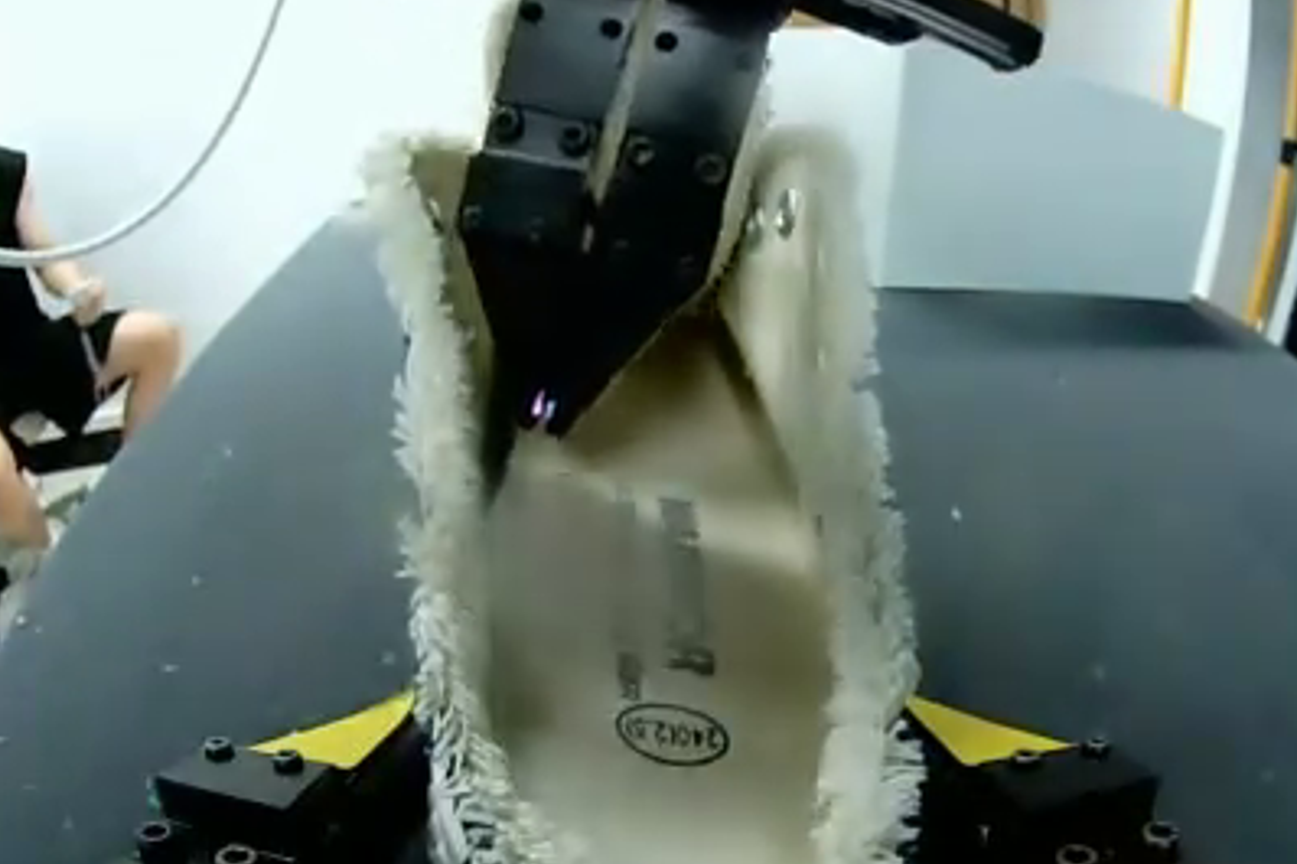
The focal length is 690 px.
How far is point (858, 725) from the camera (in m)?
0.08
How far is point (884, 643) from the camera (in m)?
0.09
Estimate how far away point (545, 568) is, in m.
0.12
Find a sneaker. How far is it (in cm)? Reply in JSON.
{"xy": [666, 637], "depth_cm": 11.3}
